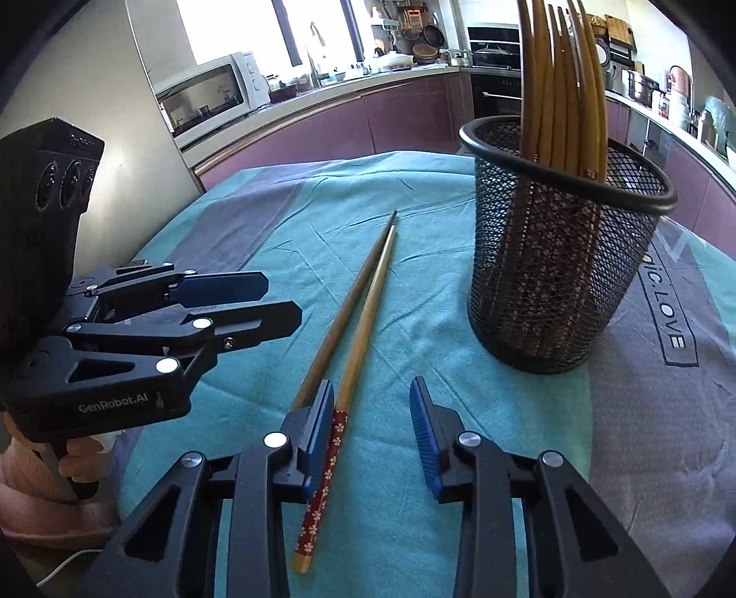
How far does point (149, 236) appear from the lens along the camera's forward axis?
384 mm

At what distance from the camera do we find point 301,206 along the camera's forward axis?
0.262m

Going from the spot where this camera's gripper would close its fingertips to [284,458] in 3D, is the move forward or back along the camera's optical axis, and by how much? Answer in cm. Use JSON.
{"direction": "back", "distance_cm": 5.7}

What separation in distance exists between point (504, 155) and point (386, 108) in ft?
4.214

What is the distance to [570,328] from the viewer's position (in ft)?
0.307

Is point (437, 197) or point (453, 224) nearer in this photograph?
point (453, 224)

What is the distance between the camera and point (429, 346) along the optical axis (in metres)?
0.141

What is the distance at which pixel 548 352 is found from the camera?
0.108 meters

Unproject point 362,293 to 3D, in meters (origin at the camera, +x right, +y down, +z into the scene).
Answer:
(-0.005, -0.015, 0.174)

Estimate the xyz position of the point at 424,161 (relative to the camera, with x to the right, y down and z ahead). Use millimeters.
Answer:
(58, -166, 263)

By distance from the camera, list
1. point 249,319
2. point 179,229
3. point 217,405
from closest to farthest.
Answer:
point 249,319 < point 217,405 < point 179,229

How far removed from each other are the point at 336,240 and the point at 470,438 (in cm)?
17.9

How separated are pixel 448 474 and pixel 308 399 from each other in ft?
0.278

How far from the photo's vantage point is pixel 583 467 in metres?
0.083

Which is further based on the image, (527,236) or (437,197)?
(437,197)

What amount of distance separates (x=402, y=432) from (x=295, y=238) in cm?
18.2

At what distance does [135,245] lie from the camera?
14.33 inches

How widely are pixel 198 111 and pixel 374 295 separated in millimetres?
885

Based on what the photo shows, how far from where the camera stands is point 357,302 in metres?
0.170

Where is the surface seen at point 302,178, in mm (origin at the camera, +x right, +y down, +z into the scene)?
(-79, -165, 297)

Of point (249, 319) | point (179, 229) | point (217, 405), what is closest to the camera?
point (249, 319)

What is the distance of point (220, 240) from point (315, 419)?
0.842 ft

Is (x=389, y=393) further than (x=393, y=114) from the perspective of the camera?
No

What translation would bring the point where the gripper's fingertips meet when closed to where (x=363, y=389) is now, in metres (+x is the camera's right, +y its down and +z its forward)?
(-0.004, -0.002, 0.004)

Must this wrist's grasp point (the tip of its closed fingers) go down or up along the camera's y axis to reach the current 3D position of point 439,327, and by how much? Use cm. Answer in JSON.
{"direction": "up", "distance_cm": 3.2}

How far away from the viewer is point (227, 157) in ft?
1.781

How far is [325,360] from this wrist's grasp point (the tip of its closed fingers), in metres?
0.033
